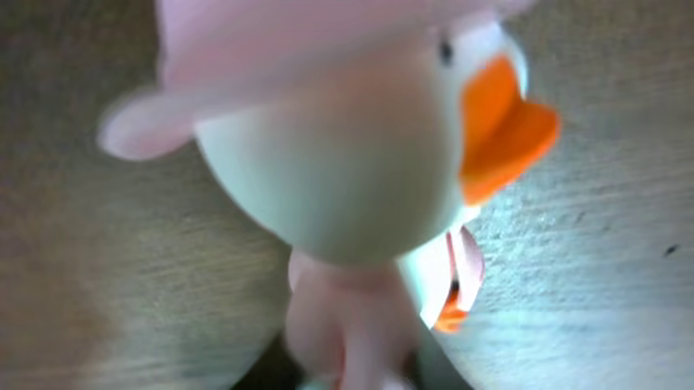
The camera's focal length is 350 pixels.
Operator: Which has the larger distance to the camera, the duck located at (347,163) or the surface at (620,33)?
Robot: The surface at (620,33)
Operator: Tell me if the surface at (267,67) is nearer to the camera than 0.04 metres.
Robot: No
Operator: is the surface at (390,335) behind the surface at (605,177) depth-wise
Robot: No
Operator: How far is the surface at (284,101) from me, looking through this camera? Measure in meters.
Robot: 0.062 metres
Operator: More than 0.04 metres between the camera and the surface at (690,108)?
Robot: Yes
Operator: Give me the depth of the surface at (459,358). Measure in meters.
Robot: 0.146 metres
